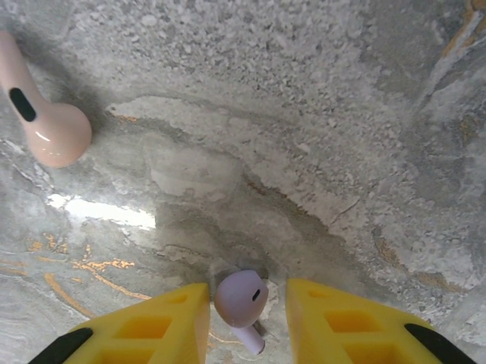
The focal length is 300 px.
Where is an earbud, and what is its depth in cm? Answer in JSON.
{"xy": [241, 295], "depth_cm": 8.7}
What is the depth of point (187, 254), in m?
0.091
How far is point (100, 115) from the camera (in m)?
0.077
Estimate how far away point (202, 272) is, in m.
0.094
